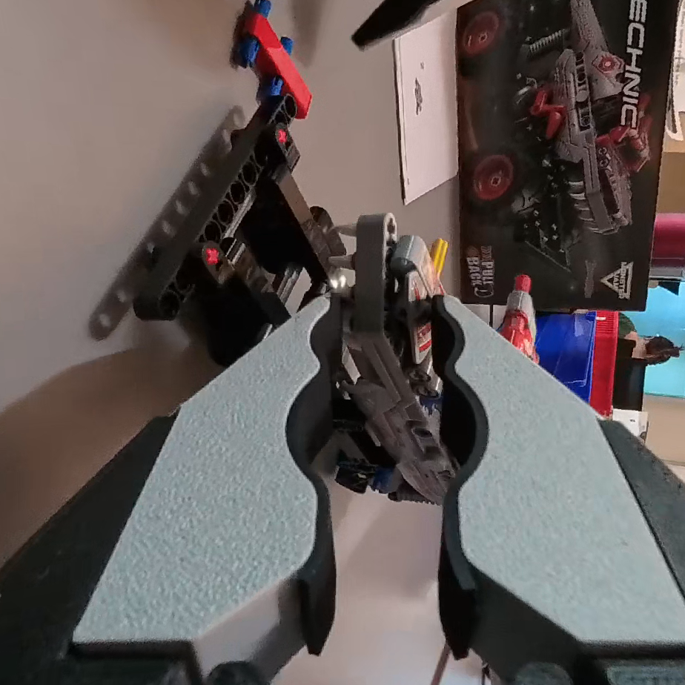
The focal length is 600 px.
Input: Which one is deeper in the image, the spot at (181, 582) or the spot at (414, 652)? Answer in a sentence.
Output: That would be the spot at (414, 652).
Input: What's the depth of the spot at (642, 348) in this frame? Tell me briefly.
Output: 3462 millimetres.
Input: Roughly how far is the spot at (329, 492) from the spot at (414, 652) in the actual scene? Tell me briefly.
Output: roughly 227 millimetres
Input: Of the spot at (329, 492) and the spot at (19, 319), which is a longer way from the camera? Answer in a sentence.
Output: The spot at (329, 492) is more distant.
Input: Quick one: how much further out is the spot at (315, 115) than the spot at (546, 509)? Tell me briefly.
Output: 161 millimetres.
